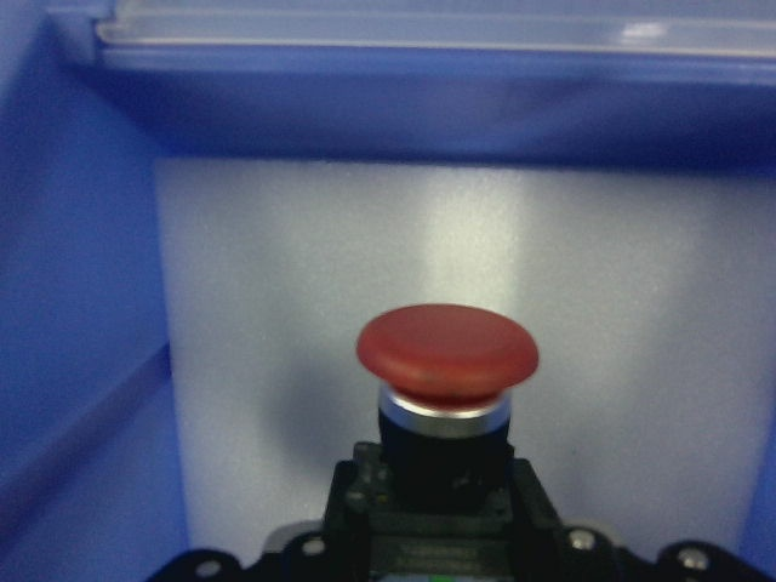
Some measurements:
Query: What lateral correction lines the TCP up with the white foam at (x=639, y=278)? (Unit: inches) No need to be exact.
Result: 2 in to the right
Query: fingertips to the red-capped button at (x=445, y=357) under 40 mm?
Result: no
